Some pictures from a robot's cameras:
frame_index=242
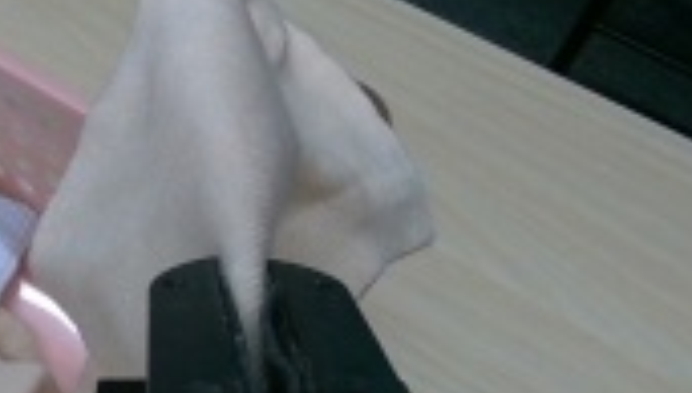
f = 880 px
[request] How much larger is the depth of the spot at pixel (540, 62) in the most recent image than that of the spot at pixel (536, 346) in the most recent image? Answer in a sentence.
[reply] Taking the spot at pixel (536, 346) in the most recent image as the reference, the spot at pixel (540, 62) in the most recent image is farther away by 38.9 inches.
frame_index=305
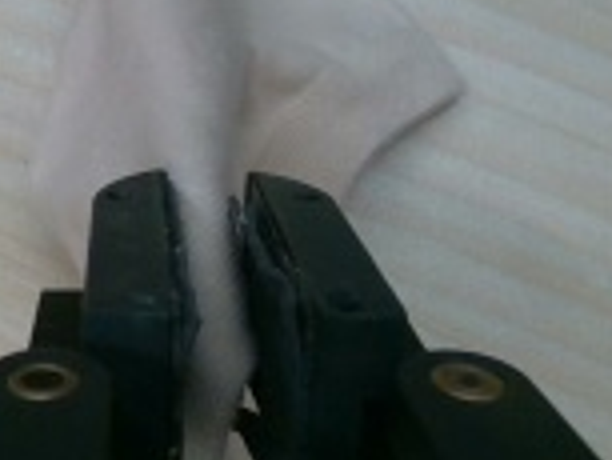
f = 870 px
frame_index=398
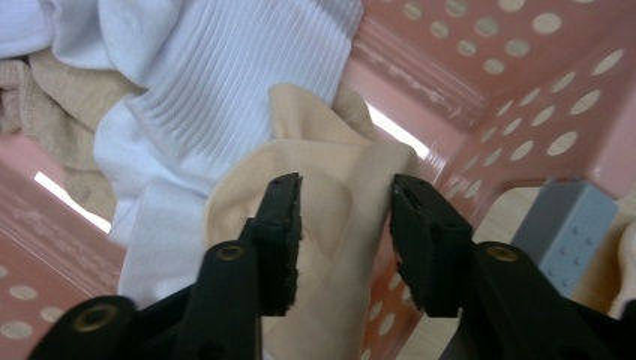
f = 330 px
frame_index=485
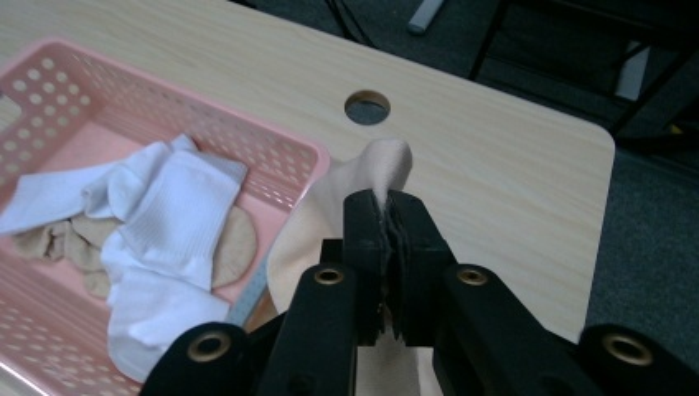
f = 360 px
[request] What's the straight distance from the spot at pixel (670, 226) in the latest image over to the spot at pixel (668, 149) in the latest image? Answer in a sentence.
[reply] Between the spot at pixel (670, 226) in the latest image and the spot at pixel (668, 149) in the latest image, the distance is 9.2 inches.
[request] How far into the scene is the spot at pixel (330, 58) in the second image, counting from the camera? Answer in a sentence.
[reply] Seen from the camera, the spot at pixel (330, 58) in the second image lies at a depth of 7.0 inches.
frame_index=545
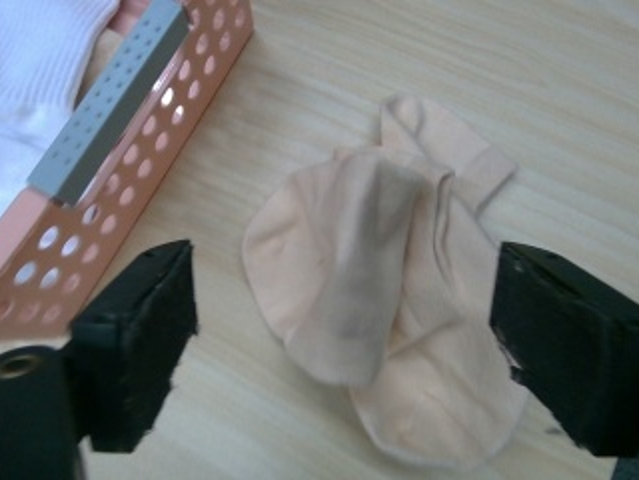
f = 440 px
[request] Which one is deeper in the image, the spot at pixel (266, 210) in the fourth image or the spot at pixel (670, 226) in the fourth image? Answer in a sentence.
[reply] Between the spot at pixel (670, 226) in the fourth image and the spot at pixel (266, 210) in the fourth image, the greater distance from the camera belongs to the spot at pixel (670, 226) in the fourth image.
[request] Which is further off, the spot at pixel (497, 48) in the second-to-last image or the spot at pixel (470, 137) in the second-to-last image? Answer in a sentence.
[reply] Out of the spot at pixel (497, 48) in the second-to-last image and the spot at pixel (470, 137) in the second-to-last image, the one further from the camera is the spot at pixel (497, 48) in the second-to-last image.
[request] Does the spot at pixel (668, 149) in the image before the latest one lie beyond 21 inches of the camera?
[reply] yep
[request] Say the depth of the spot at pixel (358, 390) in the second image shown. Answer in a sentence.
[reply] The camera sees the spot at pixel (358, 390) in the second image shown at a depth of 3.1 inches.
